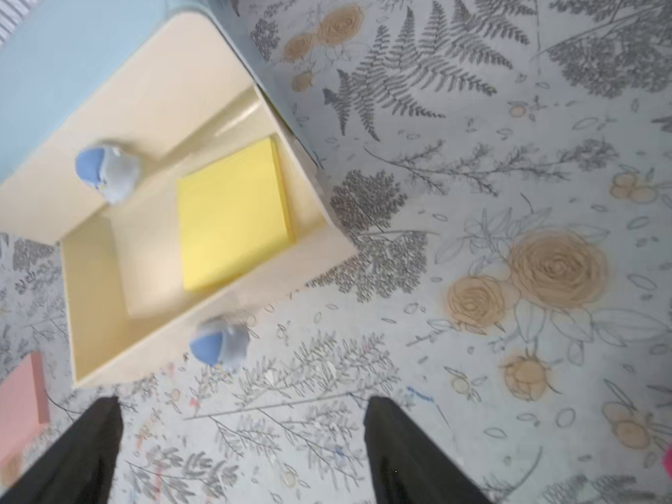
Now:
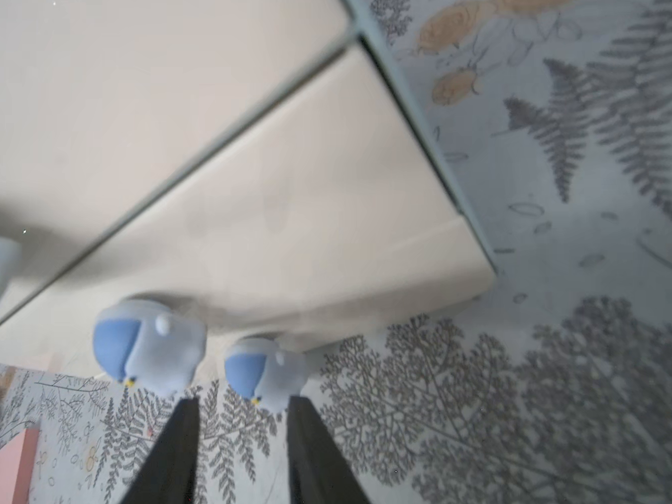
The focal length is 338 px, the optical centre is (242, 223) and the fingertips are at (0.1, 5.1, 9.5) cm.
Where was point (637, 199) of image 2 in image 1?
[364, 131]
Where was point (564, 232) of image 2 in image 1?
[343, 148]
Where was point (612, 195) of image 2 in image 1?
[357, 130]
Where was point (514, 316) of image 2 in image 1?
[327, 185]
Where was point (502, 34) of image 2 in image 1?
[321, 54]
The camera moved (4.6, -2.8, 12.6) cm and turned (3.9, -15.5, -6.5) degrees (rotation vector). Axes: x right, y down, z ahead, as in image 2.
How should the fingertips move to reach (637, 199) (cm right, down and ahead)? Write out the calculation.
Match in image 1: (364, 131)
Lens distortion: small
With the camera's turn undone = (364, 131) rotated by (-3.9, 15.5, 6.5) degrees = (489, 165)
Disparity in x = 489 - 637 = -148 px
Pixels from centre = 489 - 242 = 247 px
Depth = (focal length * move right - pixels from centre * move ahead) / disparity = (338 * 4.6 - 247 * 12.6) / (-148) = (1554.8 - 3112.2) / (-148) = -1557.4 / (-148) = 10.5 cm
Right of the camera = (x - centre x) * depth / focal length = (637 - 242) * 10.5 / 338 = 12.3 cm
Down from the camera = (y - centre y) * depth / focal length = (199 - 223) * 10.5 / 338 = -0.7 cm
From the fingertips = (right, down, depth) - fingertips = (12.3, -0.7, 10.5) - (0.1, 5.1, 9.5) = (12.2, -5.8, 1.0) cm
If I closed now, would that point be between the fingertips? no
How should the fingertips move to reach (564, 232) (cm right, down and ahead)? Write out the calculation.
Match in image 1: (343, 148)
Lens distortion: small
With the camera's turn undone = (343, 148) rotated by (-3.9, 15.5, 6.5) degrees = (460, 182)
Disparity in x = 460 - 564 = -104 px
Pixels from centre = 460 - 242 = 218 px
Depth = (focal length * move right - pixels from centre * move ahead) / disparity = (338 * 4.6 - 218 * 12.6) / (-104) = (1554.8 - 2746.8) / (-104) = -1192 / (-104) = 11.5 cm
Right of the camera = (x - centre x) * depth / focal length = (564 - 242) * 11.5 / 338 = 11.0 cm
Down from the camera = (y - centre y) * depth / focal length = (232 - 223) * 11.5 / 338 = 0.3 cm
From the fingertips = (right, down, depth) - fingertips = (11.0, 0.3, 11.5) - (0.1, 5.1, 9.5) = (10.9, -4.8, 2.0) cm
If I closed now, would that point be between the fingertips? no
